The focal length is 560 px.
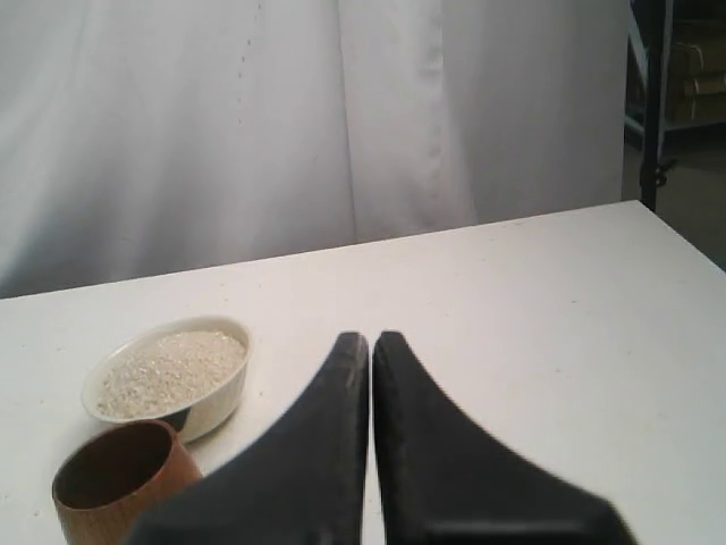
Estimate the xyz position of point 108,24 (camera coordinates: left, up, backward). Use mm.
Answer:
(340, 302, -758)

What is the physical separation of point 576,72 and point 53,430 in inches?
30.51

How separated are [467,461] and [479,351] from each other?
0.412m

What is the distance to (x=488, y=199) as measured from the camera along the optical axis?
876mm

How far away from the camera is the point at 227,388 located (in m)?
0.406

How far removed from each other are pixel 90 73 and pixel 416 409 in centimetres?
84.5

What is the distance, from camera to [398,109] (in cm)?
81.1

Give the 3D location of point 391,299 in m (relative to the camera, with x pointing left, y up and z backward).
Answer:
(-0.030, -0.050, -0.564)

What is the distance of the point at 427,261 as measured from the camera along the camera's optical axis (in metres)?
0.624

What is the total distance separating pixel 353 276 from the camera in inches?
24.34

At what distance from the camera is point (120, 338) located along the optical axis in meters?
0.578

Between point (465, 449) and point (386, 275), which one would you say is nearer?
point (465, 449)

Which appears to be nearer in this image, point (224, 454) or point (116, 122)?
point (224, 454)

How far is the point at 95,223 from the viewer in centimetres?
87.7

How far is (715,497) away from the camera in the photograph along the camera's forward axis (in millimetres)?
315

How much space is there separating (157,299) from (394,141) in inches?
15.86

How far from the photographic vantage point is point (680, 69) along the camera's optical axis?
110.97 inches

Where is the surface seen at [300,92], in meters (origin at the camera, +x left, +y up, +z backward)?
(0.089, 0.226, -0.808)

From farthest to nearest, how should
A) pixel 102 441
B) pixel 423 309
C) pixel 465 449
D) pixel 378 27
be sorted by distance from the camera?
1. pixel 378 27
2. pixel 423 309
3. pixel 102 441
4. pixel 465 449

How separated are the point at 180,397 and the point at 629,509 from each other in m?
0.292

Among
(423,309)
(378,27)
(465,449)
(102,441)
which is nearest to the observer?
(465,449)

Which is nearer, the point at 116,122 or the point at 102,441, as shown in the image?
the point at 102,441

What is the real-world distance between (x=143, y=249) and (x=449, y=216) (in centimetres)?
49.1
